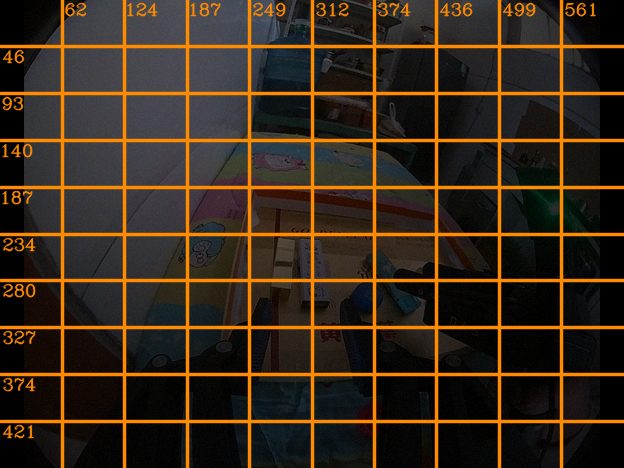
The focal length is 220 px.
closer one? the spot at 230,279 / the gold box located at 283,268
the spot at 230,279
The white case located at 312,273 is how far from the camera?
8.3 inches
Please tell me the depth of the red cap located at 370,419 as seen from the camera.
4.8 inches
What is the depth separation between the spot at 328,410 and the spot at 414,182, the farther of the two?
15.9 inches
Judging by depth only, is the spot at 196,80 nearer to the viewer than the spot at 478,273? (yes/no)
no
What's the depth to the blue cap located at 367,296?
7.9 inches
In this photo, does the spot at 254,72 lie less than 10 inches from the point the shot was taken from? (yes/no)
no
